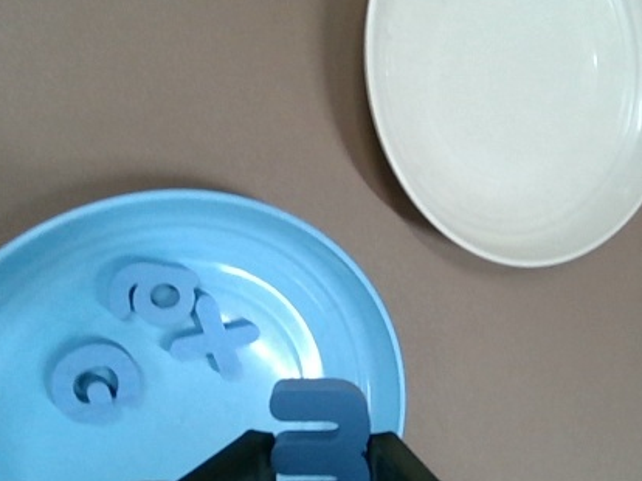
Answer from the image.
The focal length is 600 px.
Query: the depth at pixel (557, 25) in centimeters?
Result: 31.0
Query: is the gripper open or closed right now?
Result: closed on something
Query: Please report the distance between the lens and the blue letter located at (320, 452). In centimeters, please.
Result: 13.8
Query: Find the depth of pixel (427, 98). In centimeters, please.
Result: 28.6
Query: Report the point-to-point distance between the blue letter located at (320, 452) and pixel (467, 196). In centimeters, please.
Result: 19.1
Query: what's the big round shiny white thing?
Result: it's a white plate.
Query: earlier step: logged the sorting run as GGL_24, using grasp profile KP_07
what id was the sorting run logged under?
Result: the sorting run was logged as GGL_24.
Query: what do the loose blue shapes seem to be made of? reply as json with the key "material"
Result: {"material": "foam"}
